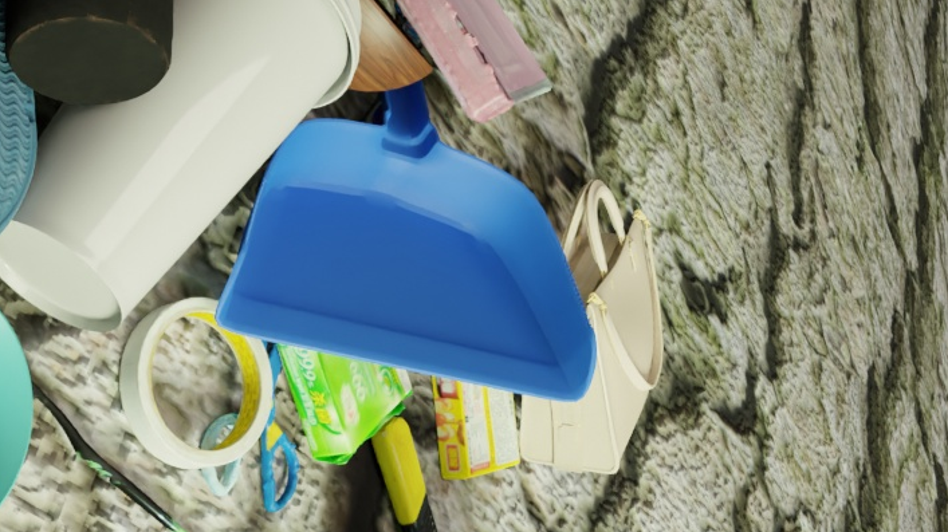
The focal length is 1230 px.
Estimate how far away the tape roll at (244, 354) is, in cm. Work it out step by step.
Opposite edges: (195, 298), (195, 469)
Real size ≈ 9.6 cm
Apparent size = 469 - 298 = 171 px
Depth = focal length × real size / apparent size = 1230 × 9.6 / 171 = 69.1 cm
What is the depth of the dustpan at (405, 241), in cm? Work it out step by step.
Opposite edges: (227, 281), (596, 358)
Real size ≈ 24.6 cm
Apparent size = √((596 - 227)² + (358 - 281)²) = 377 px
Depth = focal length × real size / apparent size = 1230 × 24.6 / 377 = 80.3 cm
